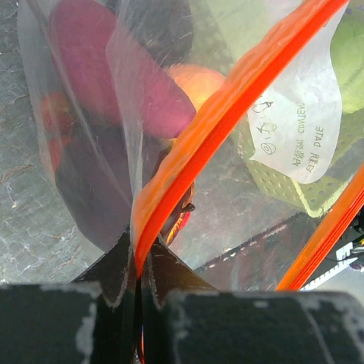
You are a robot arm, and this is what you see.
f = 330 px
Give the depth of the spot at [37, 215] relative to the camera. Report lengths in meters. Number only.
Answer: 0.304
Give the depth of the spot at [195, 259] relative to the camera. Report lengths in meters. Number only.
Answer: 0.408
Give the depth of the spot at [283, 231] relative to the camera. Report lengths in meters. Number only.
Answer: 0.474
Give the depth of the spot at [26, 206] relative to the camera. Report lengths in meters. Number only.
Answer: 0.298
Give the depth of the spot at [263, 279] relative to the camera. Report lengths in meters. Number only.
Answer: 0.472
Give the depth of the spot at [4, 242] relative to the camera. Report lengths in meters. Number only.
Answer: 0.293
